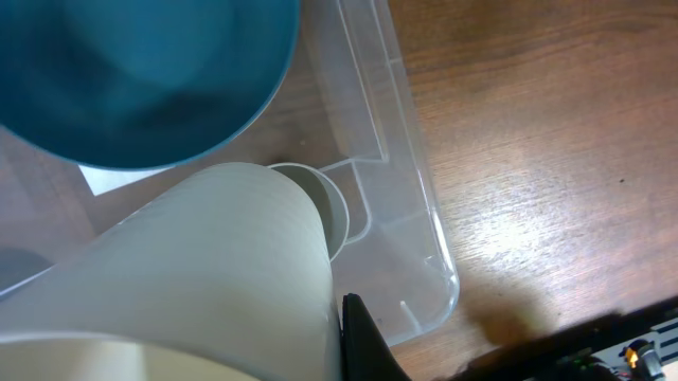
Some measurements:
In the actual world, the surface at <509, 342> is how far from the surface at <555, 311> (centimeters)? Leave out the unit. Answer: 6.4
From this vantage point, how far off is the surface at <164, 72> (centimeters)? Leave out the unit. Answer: 25.3
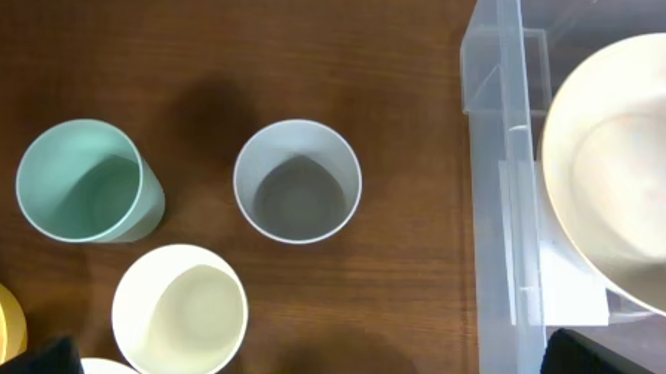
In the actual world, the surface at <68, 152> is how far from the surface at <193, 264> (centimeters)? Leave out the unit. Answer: 11.2
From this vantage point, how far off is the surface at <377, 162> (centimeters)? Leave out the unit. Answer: 38.4
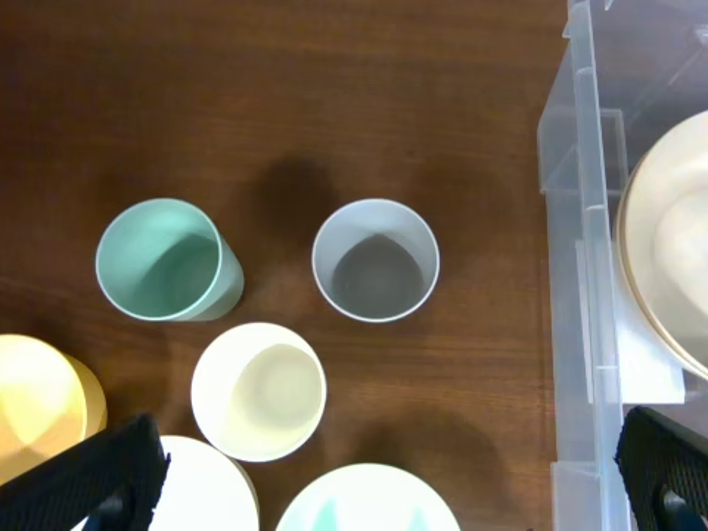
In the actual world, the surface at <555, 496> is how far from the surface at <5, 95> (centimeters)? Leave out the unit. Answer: 55.6
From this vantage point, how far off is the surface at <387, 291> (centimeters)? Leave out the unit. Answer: 36.9
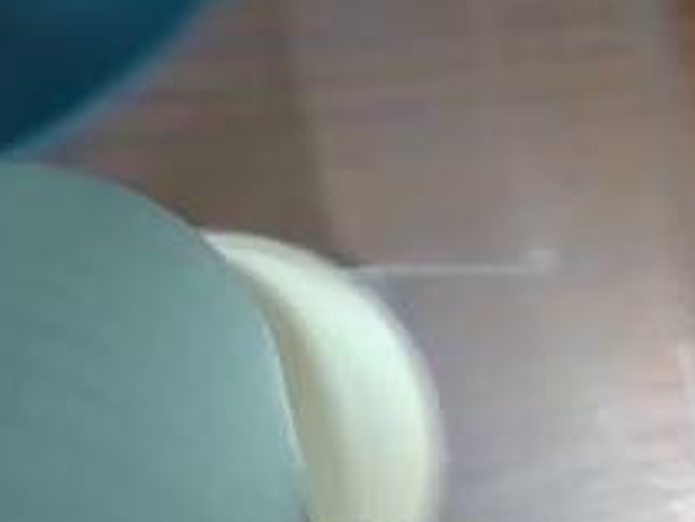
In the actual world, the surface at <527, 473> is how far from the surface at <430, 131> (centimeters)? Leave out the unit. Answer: 10.5
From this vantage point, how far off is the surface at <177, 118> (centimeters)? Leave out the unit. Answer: 28.4
